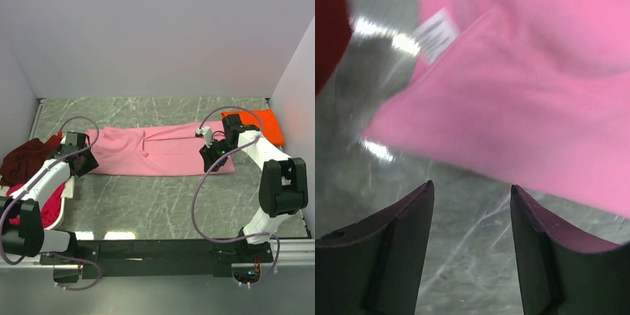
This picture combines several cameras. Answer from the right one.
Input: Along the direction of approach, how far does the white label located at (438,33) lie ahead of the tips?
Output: Around 10.7 cm.
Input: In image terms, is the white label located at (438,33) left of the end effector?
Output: Yes.
